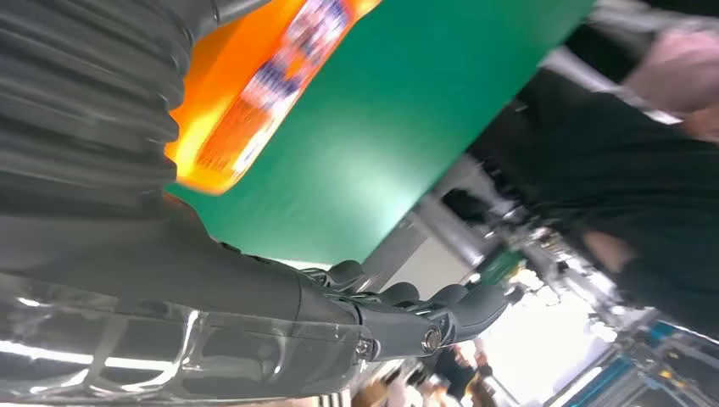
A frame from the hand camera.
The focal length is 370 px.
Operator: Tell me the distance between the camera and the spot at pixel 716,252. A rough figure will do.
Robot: Approx. 0.52 metres.
